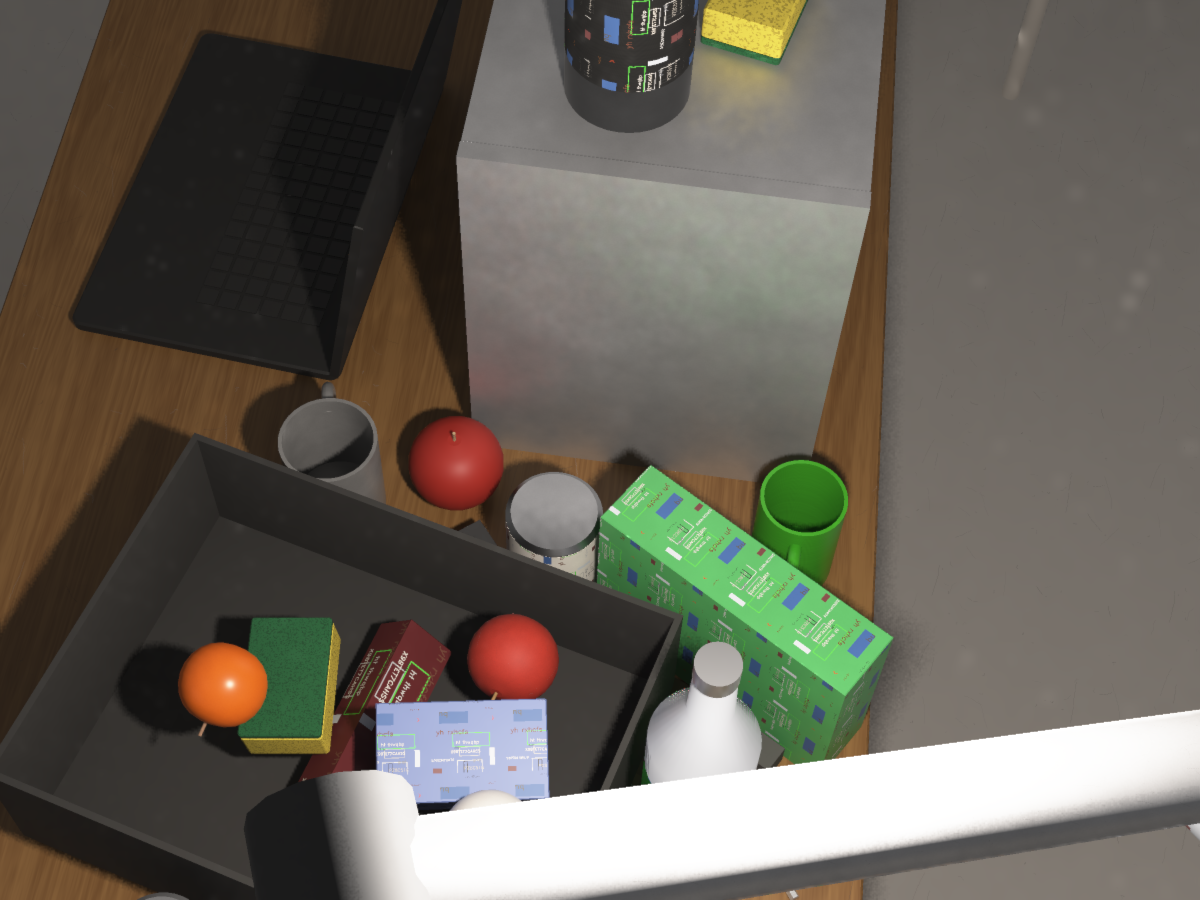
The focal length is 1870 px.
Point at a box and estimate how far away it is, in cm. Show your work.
Position in the image: (465, 748)
Edge pixels: (376, 757), (547, 752)
Apparent span = √((547 − 376)² + (757 − 752)²) = 171 px
Real span ≈ 11.9 cm
Depth = focal length × real span ÷ apparent span = 1870 × 11.9 ÷ 171 = 130.1 cm
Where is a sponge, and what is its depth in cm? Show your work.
Position in the image: (294, 685)
Edge pixels: (282, 753), (295, 617)
Apparent span = √((295 − 282)² + (753 − 617)²) = 137 px
Real span ≈ 10.0 cm
Depth = focal length × real span ÷ apparent span = 1870 × 10.0 ÷ 137 = 136.5 cm
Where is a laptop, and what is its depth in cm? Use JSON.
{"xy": [267, 202], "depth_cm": 168.3}
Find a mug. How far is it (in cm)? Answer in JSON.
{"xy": [802, 509], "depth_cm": 150.7}
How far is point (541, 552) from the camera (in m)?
1.394
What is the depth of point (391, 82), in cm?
176.4
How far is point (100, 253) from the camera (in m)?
1.664
